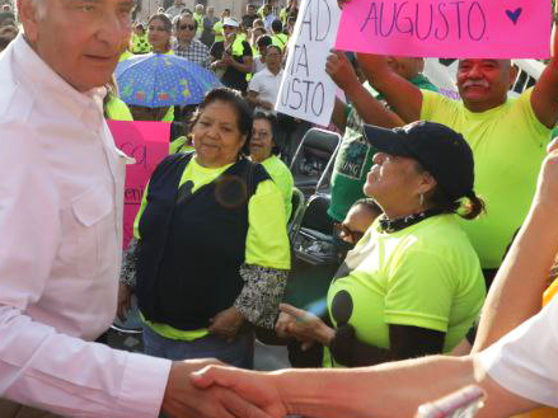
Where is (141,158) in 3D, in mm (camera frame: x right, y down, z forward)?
(-753, -283, 4440)

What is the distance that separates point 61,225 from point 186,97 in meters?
3.54

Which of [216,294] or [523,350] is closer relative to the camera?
[523,350]

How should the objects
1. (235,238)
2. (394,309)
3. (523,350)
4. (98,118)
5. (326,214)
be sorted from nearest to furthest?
(523,350) < (98,118) < (394,309) < (235,238) < (326,214)

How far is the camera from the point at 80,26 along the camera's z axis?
88.8 inches

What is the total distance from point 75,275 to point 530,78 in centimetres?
660

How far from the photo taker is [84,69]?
228 cm

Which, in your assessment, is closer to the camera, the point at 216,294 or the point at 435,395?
the point at 435,395

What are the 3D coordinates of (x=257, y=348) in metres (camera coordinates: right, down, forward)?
(-0.15, 0.91, 5.53)

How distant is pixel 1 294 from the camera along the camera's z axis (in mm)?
2040

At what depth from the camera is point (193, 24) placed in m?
12.9

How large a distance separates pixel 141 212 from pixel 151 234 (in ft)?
0.65

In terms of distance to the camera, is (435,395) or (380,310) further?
(380,310)

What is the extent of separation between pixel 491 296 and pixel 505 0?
6.42 ft

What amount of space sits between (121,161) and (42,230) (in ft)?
1.58

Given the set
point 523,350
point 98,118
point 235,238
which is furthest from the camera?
point 235,238

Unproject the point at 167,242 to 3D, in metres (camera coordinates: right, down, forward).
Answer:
(-0.49, 0.14, 3.62)

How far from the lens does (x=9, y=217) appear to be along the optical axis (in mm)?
2026

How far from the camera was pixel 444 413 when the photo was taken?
902mm

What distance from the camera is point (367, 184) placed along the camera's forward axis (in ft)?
10.4

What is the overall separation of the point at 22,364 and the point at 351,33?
9.23ft

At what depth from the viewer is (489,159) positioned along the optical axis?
12.0 feet

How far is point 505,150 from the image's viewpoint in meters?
3.65
